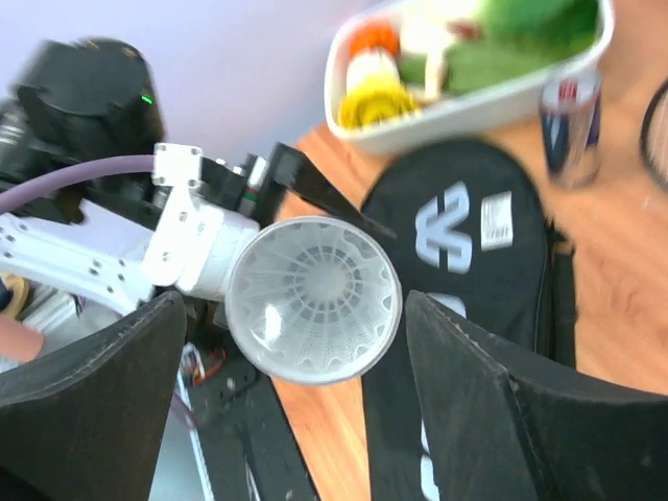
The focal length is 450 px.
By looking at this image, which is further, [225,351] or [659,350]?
[225,351]

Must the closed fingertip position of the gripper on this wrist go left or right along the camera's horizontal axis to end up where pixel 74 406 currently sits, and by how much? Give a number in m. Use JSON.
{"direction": "left", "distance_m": 0.025}

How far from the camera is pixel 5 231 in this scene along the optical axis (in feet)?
1.47

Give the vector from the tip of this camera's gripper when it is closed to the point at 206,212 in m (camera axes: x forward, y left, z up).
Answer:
(0.048, 0.039, 0.034)

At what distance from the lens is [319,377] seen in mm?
172

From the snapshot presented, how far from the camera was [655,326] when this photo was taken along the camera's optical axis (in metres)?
0.43

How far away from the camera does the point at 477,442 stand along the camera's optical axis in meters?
0.09

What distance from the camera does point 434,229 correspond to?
56.5 cm

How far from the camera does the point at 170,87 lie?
67.6 cm

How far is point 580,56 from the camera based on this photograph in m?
0.52

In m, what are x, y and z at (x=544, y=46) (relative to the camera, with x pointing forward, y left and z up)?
(0.550, -0.249, 0.243)

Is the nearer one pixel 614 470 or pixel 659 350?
pixel 614 470

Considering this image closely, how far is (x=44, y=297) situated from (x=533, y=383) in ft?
3.32

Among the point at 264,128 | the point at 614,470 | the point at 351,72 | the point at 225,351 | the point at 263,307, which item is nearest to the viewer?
the point at 614,470

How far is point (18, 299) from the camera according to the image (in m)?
0.87

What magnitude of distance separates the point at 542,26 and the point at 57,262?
620mm

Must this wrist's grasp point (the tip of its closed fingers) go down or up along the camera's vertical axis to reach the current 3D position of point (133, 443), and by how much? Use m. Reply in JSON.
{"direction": "down", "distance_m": 0.027}

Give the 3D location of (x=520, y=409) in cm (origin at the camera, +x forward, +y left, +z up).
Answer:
(7.4, -3.0, -2.5)

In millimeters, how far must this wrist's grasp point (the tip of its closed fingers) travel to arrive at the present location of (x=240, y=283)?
31

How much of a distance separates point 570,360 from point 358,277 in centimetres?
34.5

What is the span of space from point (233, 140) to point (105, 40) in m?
0.57

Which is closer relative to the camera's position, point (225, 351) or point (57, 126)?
point (57, 126)

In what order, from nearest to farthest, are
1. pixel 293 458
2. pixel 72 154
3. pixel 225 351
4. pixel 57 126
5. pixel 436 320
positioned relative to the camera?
pixel 436 320 → pixel 57 126 → pixel 72 154 → pixel 293 458 → pixel 225 351

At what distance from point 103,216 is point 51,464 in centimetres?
80.2

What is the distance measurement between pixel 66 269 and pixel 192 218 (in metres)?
0.36

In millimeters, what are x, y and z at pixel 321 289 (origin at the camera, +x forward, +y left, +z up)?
(187, 5, -16)

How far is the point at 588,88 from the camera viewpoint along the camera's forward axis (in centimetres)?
42.4
